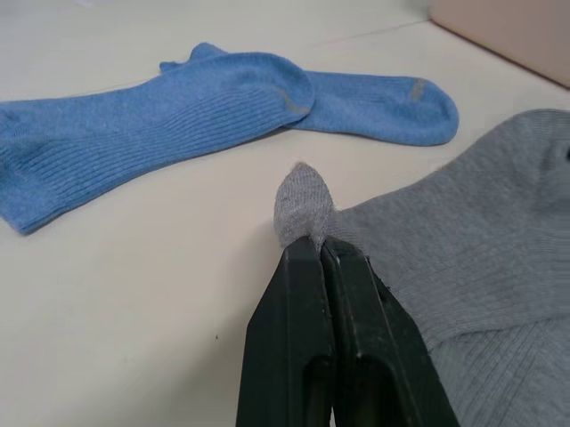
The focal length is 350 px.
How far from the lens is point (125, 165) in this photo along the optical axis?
17.9cm

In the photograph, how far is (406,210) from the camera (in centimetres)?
16.3

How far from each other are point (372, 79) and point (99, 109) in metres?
0.196

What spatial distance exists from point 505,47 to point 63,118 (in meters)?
0.416

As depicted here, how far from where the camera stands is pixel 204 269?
0.151 metres

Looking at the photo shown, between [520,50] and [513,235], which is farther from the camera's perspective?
[520,50]

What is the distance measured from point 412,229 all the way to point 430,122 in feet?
0.408

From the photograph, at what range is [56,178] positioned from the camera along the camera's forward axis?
16.6cm

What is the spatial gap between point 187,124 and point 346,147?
0.098 m

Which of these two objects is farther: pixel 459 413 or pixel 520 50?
pixel 520 50

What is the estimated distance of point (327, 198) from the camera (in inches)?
4.31

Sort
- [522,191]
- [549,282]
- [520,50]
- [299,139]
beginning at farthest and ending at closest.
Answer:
[520,50] > [299,139] > [522,191] > [549,282]

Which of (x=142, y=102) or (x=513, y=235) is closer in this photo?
(x=513, y=235)

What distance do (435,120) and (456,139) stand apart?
0.065 feet

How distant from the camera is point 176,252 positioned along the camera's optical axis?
0.508 feet

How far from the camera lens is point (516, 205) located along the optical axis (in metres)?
0.172

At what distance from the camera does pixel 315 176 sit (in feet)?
0.384

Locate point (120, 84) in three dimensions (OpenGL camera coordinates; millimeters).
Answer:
(-108, 82, -230)

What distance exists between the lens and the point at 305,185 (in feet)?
0.369

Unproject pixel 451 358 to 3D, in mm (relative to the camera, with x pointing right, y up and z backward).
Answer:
(56, -50, -119)

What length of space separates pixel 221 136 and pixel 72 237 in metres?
0.094

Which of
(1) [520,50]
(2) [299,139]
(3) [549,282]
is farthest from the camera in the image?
(1) [520,50]

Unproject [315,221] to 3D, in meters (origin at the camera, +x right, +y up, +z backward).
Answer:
(0.008, -0.003, -0.098)
